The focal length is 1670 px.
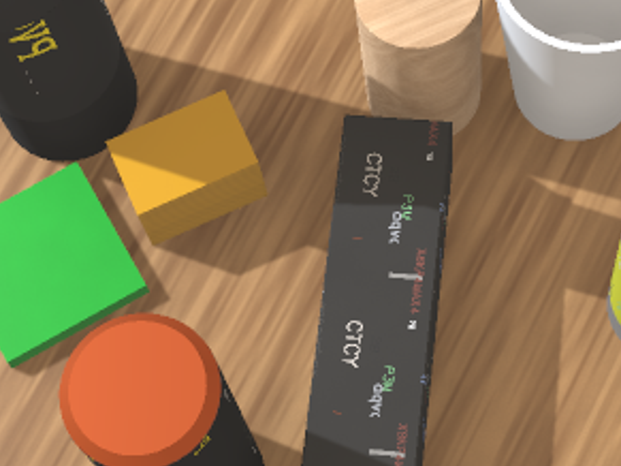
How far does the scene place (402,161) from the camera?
653 millimetres

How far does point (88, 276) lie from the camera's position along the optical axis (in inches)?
26.92

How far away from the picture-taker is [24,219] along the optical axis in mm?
696

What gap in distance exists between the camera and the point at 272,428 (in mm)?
662

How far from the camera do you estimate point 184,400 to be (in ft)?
1.736
